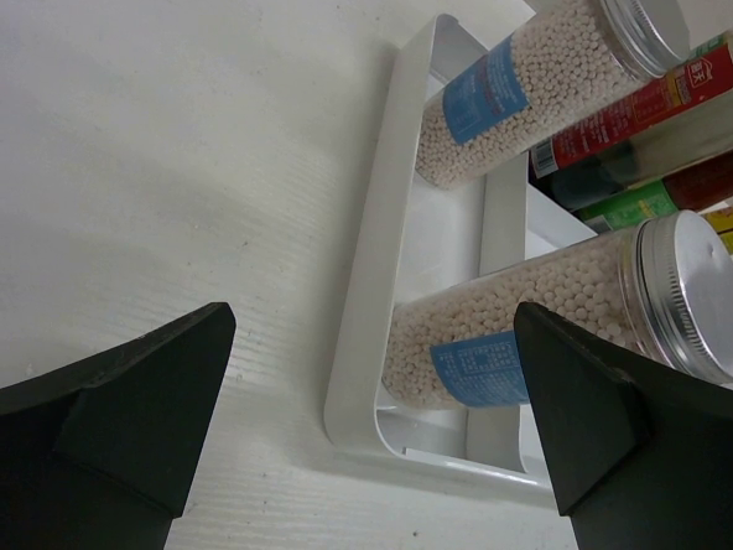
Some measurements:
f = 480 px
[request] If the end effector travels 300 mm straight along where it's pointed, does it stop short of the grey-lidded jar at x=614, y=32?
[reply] No
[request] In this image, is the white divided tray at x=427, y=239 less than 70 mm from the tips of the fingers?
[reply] No
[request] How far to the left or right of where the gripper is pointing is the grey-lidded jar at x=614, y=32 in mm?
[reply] 103 mm right
